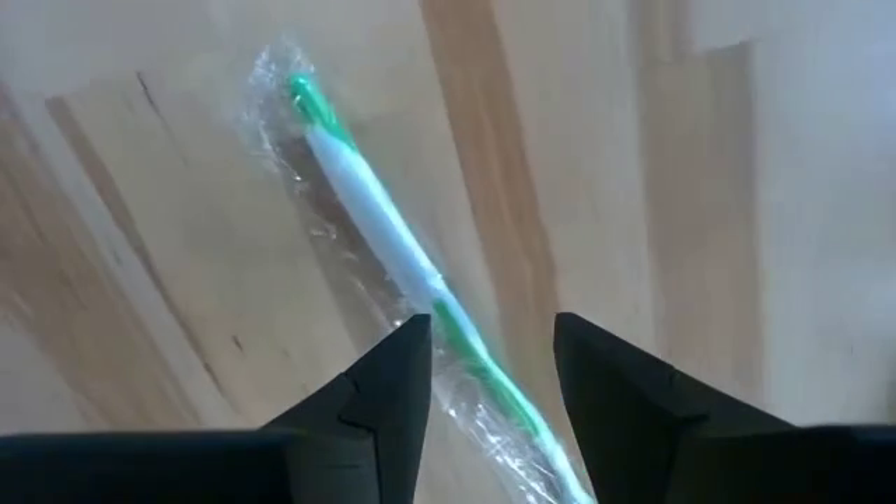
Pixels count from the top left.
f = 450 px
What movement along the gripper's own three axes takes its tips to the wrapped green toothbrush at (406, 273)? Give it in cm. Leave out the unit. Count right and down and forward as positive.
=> [-2.4, -0.6, +1.8]
